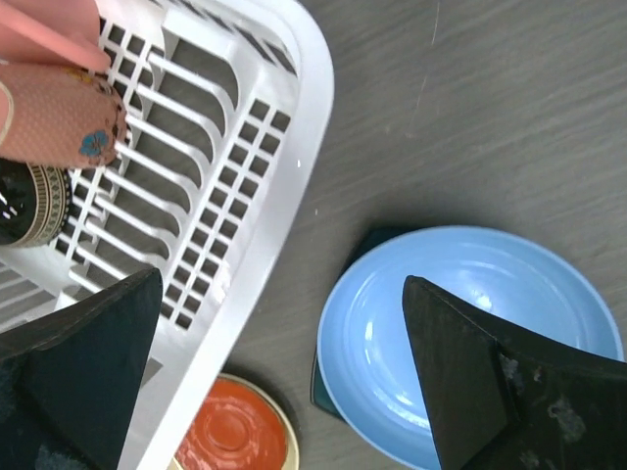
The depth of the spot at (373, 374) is 0.342 m.
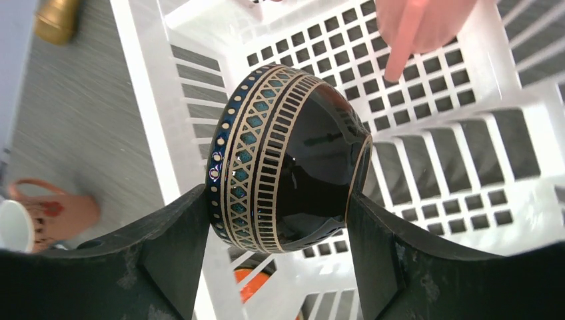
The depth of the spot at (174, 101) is 0.257 m.
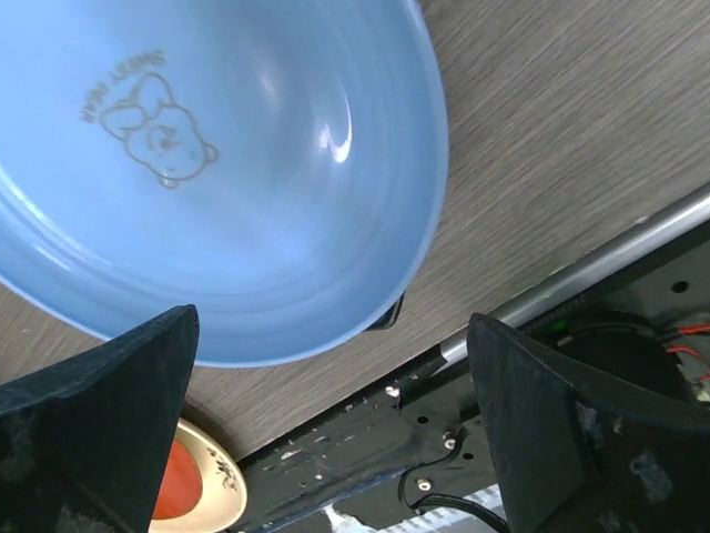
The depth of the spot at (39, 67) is 0.159 m.
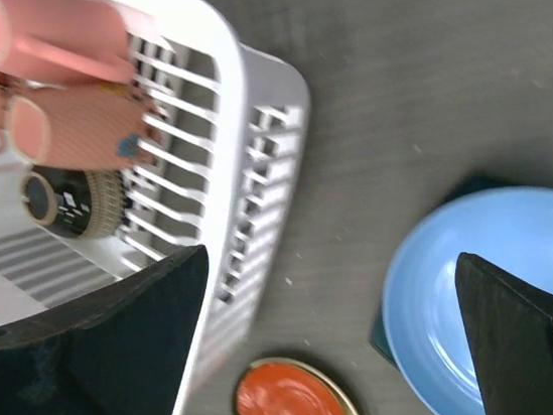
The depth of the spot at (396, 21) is 0.317 m.
